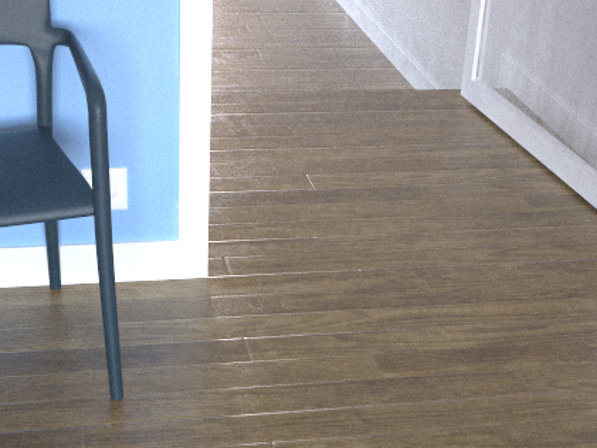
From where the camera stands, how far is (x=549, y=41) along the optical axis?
9.66ft

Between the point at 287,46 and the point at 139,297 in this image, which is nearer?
the point at 139,297

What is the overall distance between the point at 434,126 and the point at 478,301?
949 mm

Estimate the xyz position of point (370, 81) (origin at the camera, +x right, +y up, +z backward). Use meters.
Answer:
(0.25, 0.49, -4.45)

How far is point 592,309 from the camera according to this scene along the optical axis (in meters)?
2.33

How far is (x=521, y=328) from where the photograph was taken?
2.25m

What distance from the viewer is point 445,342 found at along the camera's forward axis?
7.18ft

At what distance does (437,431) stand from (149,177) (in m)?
0.72

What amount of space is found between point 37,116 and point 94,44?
16 centimetres

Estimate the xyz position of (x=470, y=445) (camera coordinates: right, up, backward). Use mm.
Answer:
(262, -338, -1895)

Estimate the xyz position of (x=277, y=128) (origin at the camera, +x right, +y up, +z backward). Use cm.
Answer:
(-5, 23, -314)

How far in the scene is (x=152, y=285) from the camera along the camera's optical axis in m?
2.33

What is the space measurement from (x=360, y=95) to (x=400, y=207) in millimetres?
748

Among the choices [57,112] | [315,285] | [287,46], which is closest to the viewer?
[57,112]

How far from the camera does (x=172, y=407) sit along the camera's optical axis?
1.95 metres

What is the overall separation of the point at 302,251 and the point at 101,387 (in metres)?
0.63

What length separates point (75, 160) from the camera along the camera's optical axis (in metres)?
2.23

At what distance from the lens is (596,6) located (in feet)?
8.96

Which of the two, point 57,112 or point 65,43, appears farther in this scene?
point 57,112

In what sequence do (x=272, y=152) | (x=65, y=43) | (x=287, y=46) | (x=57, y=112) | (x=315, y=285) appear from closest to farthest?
(x=65, y=43) < (x=57, y=112) < (x=315, y=285) < (x=272, y=152) < (x=287, y=46)

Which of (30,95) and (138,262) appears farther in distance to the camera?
(138,262)

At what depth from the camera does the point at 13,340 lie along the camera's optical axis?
2.12m

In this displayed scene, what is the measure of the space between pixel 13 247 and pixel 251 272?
45cm
